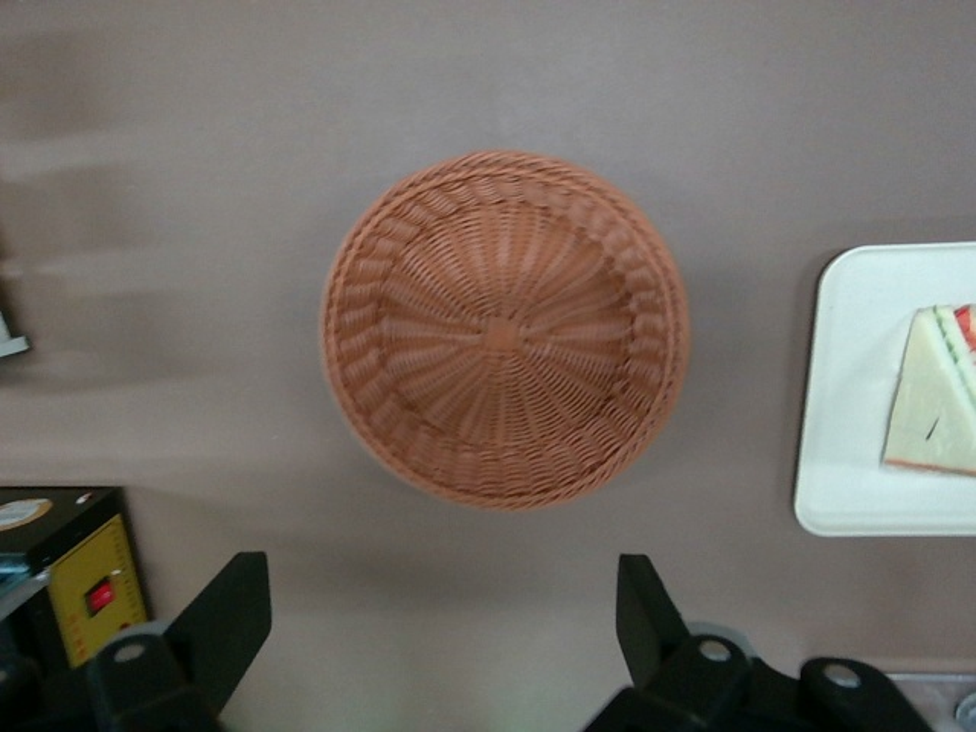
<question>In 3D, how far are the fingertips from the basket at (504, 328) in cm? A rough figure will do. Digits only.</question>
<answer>36</answer>
